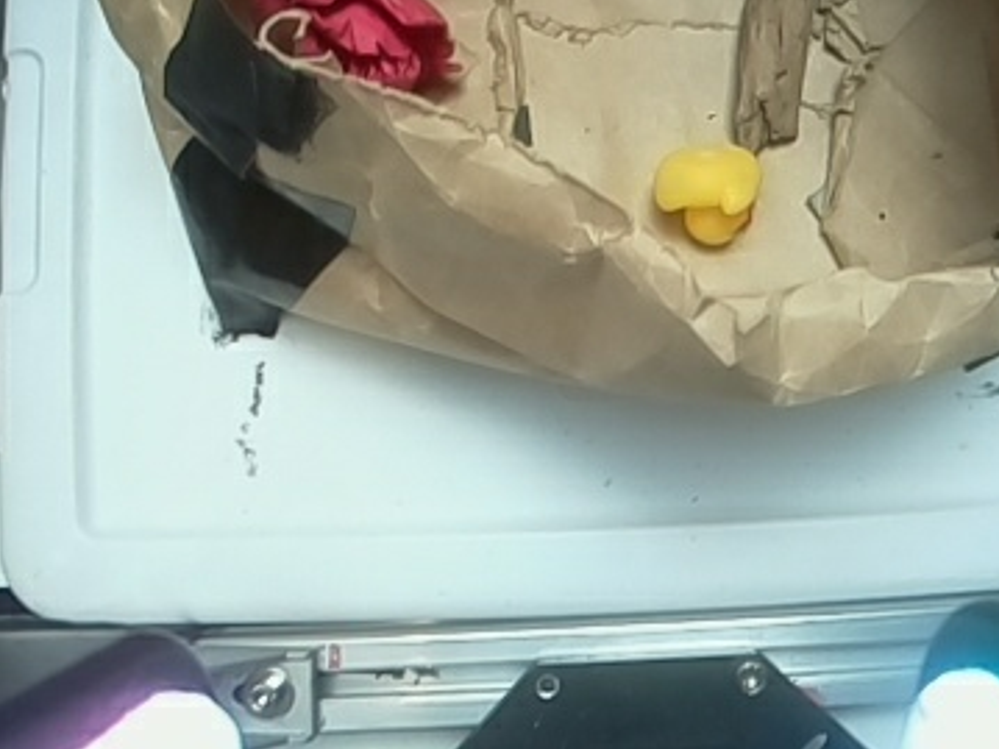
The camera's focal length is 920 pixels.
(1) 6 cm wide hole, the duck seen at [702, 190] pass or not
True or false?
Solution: True
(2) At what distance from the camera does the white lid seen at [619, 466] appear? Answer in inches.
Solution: 11.6 in
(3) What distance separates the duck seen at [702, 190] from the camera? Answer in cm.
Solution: 28.2 cm
